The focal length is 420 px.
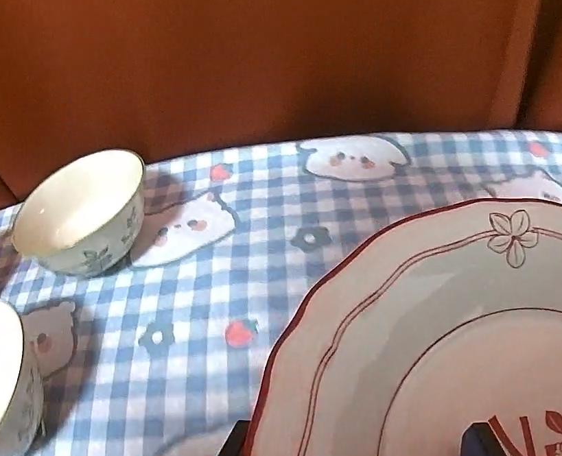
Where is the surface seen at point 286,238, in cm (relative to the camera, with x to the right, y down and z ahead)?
(0.4, 0.9, 34.7)

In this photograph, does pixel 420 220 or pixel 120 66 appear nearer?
pixel 420 220

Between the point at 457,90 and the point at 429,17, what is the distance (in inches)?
3.58

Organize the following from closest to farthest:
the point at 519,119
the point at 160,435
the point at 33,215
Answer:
1. the point at 160,435
2. the point at 33,215
3. the point at 519,119

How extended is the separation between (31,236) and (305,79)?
11.21 inches

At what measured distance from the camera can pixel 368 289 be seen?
0.390 ft

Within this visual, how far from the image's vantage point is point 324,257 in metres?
0.327

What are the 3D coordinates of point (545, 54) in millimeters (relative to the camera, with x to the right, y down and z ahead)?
(272, -210, 373)

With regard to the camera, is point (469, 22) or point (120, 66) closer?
point (469, 22)

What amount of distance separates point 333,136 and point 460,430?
1.223ft

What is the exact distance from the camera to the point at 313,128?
43.8 centimetres

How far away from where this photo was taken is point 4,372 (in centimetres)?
24.8

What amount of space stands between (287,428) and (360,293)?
4.3 centimetres

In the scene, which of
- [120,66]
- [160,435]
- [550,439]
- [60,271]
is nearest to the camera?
[550,439]

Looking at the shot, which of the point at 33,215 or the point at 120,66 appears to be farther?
the point at 120,66

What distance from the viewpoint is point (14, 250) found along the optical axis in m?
0.400

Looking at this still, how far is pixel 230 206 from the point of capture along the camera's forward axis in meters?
0.387

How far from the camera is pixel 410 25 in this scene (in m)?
0.347

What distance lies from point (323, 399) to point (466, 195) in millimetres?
315

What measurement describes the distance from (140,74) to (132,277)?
0.194m

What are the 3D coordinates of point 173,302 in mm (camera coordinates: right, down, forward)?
(-84, 54, 315)

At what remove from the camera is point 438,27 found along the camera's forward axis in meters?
0.345

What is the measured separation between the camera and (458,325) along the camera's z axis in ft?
0.407
